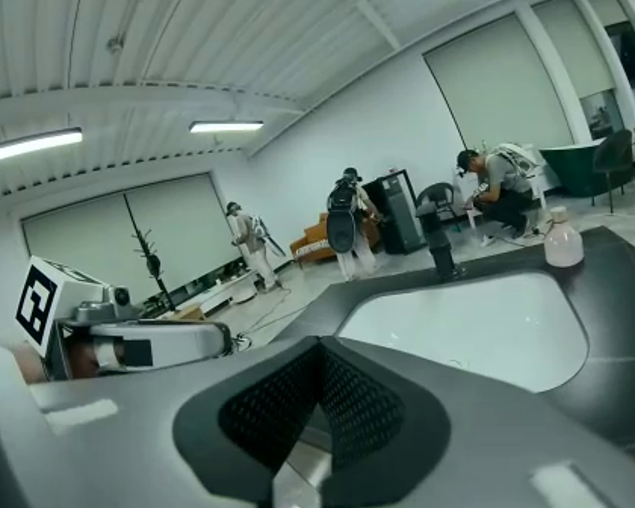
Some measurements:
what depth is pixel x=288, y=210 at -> Measured from the camera, pixel x=288, y=210 is 189.3 in away.
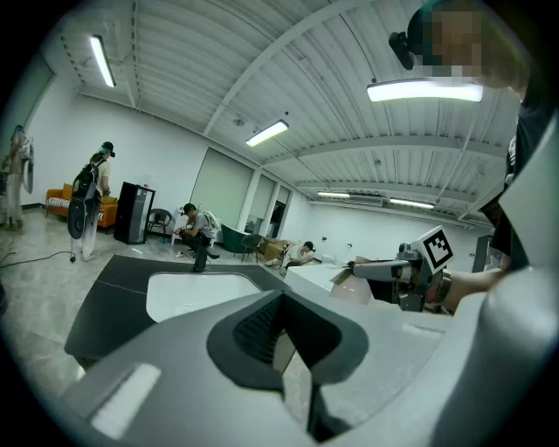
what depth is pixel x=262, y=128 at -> Measured from the camera, pixel x=262, y=128 is 91.6 in away.
